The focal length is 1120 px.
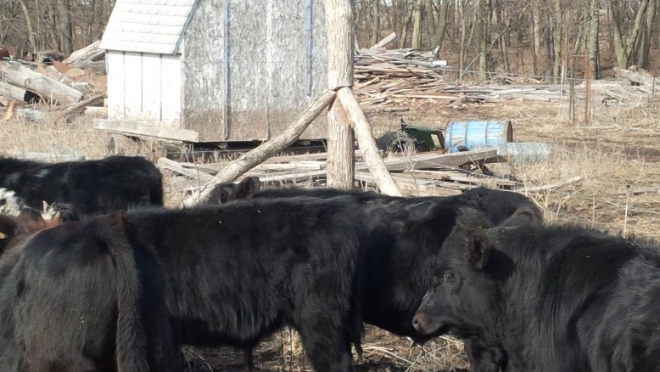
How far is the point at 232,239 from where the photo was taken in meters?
6.09

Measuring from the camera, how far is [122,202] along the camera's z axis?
9.14 meters

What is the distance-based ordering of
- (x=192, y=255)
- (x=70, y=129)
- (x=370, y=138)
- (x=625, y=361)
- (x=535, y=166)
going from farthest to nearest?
(x=70, y=129), (x=535, y=166), (x=370, y=138), (x=192, y=255), (x=625, y=361)

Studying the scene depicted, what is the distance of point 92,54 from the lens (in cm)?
2937

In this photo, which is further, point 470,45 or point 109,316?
point 470,45

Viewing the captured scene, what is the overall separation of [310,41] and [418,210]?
34.7 ft

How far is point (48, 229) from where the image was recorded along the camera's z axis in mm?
4919

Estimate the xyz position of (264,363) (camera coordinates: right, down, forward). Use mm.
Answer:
(-451, 1217, 7601)

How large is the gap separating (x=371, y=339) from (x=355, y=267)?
207cm

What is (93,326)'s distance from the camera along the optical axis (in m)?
4.49

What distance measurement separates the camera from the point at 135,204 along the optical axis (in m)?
9.28

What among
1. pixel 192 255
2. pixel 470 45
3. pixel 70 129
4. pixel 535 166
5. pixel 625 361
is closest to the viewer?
pixel 625 361

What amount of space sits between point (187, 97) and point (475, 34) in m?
22.6

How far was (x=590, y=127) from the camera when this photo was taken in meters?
25.3

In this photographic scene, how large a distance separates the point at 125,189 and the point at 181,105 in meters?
7.20

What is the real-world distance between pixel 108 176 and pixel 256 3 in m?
7.98

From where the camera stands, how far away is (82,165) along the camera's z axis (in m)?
9.32

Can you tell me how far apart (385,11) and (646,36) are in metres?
8.76

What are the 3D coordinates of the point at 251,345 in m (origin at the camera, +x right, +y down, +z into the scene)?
(-0.44, 0.89, 6.20)

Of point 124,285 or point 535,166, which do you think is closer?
point 124,285

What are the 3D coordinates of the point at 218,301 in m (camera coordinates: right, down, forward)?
(-0.60, 0.62, 5.99)

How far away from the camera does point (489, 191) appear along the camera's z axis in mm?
7446

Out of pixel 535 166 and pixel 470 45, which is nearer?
pixel 535 166
